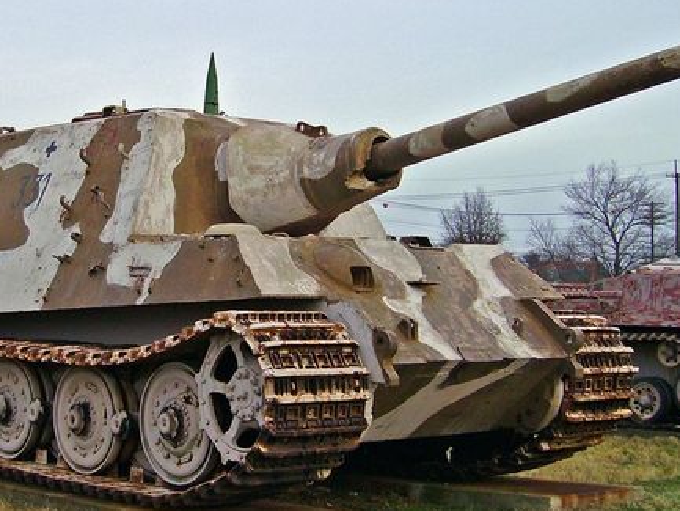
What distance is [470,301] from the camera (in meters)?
10.9

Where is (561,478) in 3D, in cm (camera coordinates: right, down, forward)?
(213, 215, 1312)

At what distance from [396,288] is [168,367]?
1847mm

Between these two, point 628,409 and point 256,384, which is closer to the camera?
point 256,384

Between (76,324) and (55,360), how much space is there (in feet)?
2.25

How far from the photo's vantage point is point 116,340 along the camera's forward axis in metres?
11.0

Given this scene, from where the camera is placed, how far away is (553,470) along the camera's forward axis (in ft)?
45.2

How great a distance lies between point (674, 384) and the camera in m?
19.1

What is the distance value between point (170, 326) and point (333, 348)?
71.1 inches

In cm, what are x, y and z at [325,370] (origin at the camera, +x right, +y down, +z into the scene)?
(-9, 76, 897)

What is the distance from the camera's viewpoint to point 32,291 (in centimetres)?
1145

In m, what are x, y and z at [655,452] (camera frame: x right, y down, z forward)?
(3.68, 2.30, 16.01)

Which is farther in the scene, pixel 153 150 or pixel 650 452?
pixel 650 452

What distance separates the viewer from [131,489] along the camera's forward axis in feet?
32.9

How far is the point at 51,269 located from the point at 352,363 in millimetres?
3441

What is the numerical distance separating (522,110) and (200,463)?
3.44 m

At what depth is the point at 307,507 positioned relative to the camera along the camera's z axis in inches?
409

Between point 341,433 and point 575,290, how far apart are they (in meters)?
11.2

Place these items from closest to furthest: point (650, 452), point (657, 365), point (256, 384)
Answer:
point (256, 384)
point (650, 452)
point (657, 365)

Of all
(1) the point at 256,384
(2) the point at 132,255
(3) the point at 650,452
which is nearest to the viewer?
(1) the point at 256,384

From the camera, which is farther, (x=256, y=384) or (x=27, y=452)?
(x=27, y=452)

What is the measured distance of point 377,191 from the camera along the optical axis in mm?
10792

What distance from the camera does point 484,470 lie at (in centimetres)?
1220
